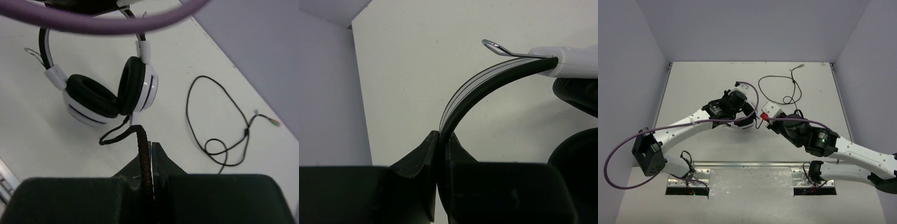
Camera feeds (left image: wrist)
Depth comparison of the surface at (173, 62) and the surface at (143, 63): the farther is the surface at (173, 62).
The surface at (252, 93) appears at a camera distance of 65.9 centimetres.
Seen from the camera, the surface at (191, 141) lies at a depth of 49.5 centimetres.
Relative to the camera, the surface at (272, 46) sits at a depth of 56.2 centimetres.
